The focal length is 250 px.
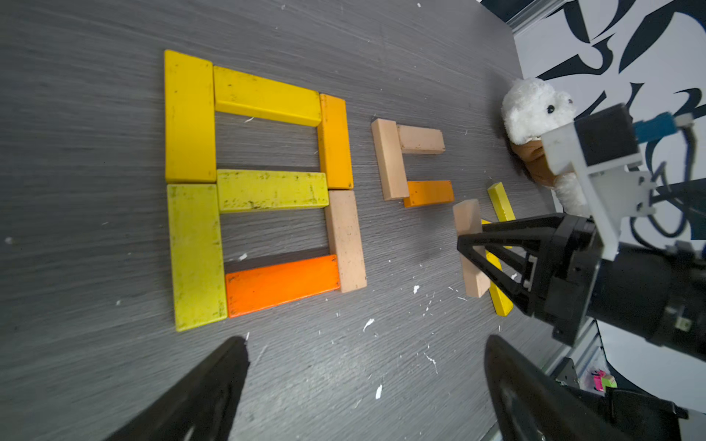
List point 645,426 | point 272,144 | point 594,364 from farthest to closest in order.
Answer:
point 594,364 > point 645,426 > point 272,144

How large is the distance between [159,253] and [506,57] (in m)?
0.774

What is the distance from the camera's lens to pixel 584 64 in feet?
1.949

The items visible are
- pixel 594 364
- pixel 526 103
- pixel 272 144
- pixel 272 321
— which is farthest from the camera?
pixel 594 364

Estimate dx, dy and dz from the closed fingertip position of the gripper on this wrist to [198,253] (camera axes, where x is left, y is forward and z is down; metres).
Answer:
(0.109, 0.071, -0.025)

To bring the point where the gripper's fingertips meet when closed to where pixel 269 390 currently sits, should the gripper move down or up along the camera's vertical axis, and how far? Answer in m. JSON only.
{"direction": "down", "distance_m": 0.077}

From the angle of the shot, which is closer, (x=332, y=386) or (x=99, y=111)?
(x=99, y=111)

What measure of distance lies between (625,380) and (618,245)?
71.4 cm

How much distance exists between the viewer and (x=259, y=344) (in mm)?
189

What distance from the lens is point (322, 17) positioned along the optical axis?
287 mm

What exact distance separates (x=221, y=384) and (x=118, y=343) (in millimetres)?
120

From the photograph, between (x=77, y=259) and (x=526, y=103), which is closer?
(x=77, y=259)

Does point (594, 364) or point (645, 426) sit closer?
point (645, 426)

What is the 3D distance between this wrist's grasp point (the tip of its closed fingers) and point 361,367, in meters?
0.165

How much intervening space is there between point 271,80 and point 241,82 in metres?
0.040

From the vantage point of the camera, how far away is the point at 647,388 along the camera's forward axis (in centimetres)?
55.6

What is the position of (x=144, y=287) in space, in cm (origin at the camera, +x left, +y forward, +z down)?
(13.8, 15.8, 4.5)

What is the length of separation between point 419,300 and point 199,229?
0.236 meters

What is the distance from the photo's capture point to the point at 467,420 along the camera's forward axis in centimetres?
30.2

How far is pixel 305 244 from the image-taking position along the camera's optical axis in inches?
8.87

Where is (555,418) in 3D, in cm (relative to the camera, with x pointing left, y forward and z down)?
(-4.9, 6.1, 4.8)

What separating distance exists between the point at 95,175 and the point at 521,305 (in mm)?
314

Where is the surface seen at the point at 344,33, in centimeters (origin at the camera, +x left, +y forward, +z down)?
(1.8, 30.3, -20.6)

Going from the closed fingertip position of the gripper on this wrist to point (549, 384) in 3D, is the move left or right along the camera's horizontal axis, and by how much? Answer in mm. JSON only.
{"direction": "right", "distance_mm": 52}

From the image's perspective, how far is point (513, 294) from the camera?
20.3 cm

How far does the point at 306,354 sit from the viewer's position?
0.682ft

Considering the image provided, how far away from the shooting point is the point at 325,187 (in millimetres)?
230
